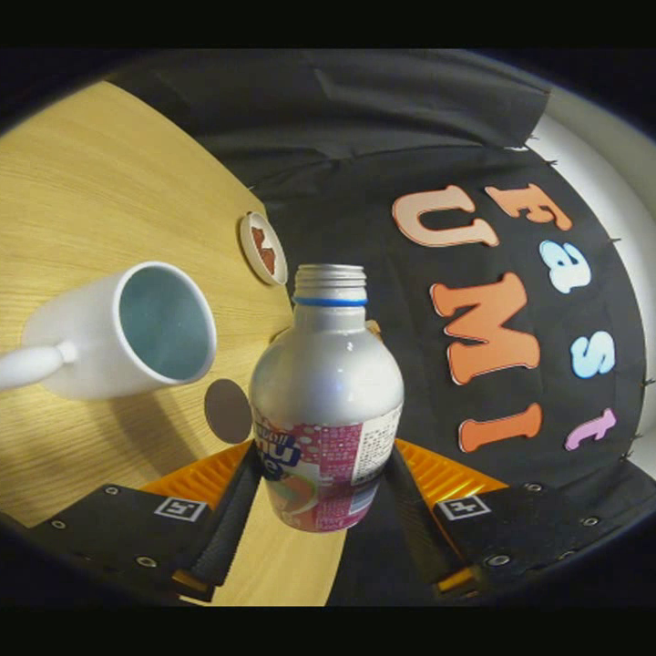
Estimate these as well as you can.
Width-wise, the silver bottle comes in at 6.0 cm.
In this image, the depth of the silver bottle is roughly 10.1 cm.
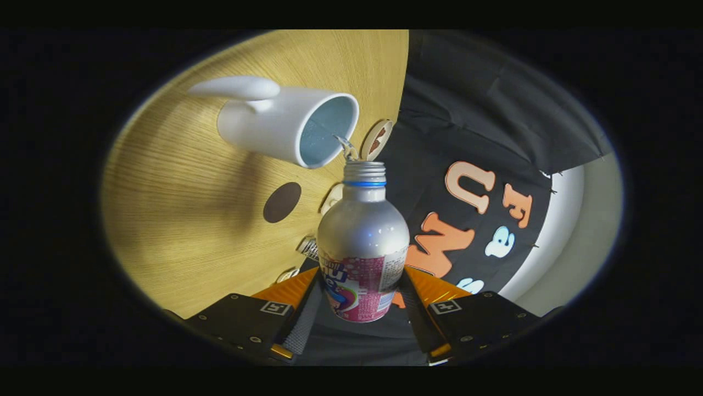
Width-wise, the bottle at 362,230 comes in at 6.0 cm.
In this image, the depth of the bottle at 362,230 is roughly 10.0 cm.
